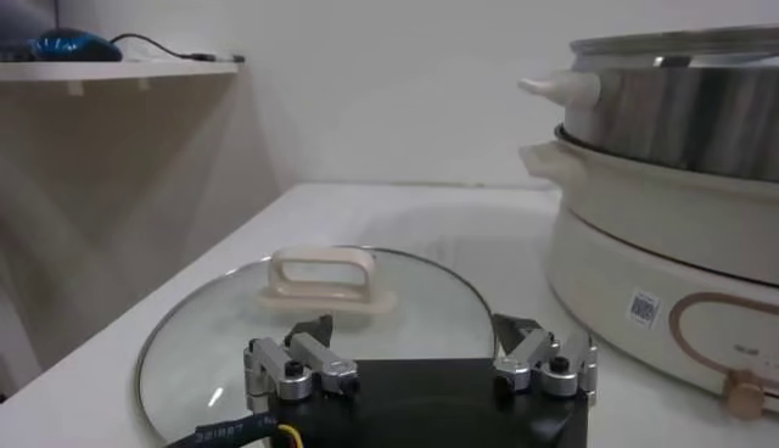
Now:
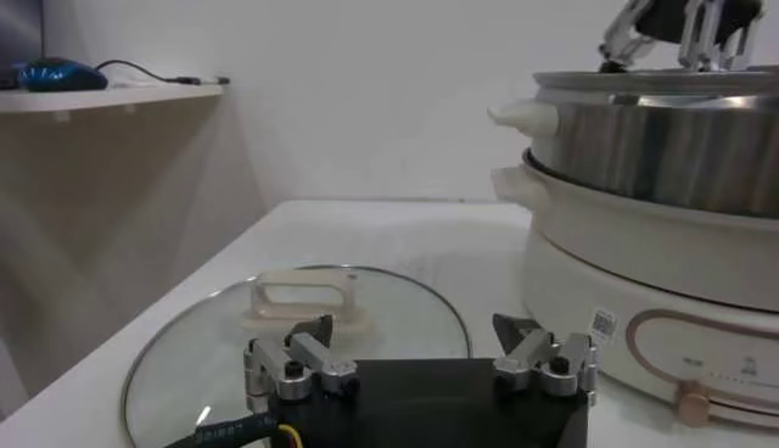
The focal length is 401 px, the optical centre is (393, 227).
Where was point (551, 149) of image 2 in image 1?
[589, 120]
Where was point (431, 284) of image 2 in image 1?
[452, 266]
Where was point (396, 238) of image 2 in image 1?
[414, 220]
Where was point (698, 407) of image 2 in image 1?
[750, 399]
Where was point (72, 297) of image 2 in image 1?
[88, 277]
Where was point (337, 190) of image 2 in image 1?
[353, 172]
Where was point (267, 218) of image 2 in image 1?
[281, 199]
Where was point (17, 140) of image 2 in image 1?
[33, 119]
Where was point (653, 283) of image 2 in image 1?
[702, 263]
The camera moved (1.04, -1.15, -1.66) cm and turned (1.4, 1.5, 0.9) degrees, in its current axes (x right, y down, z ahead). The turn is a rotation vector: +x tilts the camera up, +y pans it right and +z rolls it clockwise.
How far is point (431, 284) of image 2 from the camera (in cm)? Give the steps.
In image 1: (452, 266)
Lens distortion: small
Corrected for the turn = (452, 266) rotated by (-1.4, -1.5, -0.9) degrees = (442, 275)
Shift in x = 442 − 431 = 11 px
Pixels from centre = 442 − 393 = 49 px
Depth = (focal length × move right − pixels from centre × move ahead) ÷ shift = (401 × 1.04 − 49 × (-1.66)) ÷ 11 = (417.04 − (-81.34)) ÷ 11 = 498.38 ÷ 11 = 45.3 cm
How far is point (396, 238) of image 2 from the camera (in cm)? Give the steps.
In image 1: (414, 220)
Lens distortion: small
Corrected for the turn = (414, 220) rotated by (-1.4, -1.5, -0.9) degrees = (403, 230)
Shift in y = 230 − 238 = -8 px, too small to triangulate
Depth ≈ 58.1 cm
